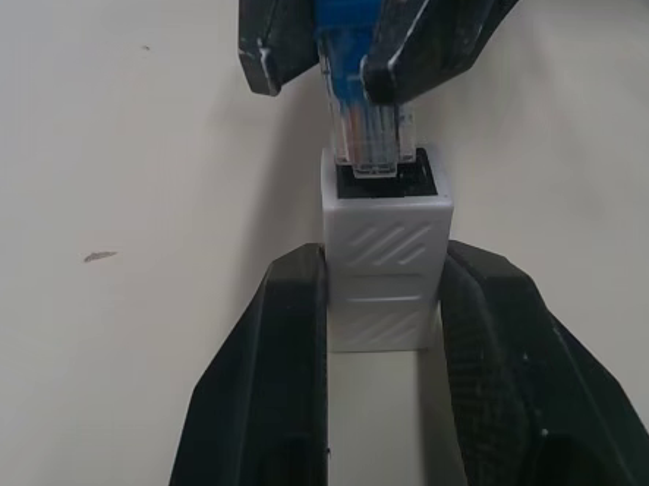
**What's the range from the camera to the white coupler at 383,239?**
About 87 millimetres.

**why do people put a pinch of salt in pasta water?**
It seasons the pasta as it cooks.

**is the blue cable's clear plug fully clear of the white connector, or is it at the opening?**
The clear plug is right at the opening of the white connector.

**how far apart the white coupler at 383,239 and the spot at pixel 371,271**
About 7 millimetres.

**Which one is farther, camera-wise: the spot at pixel 371,271 or the spot at pixel 492,352?**
The spot at pixel 371,271.

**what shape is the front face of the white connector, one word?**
Rectangular

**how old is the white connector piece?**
Can't tell its age from a photo.

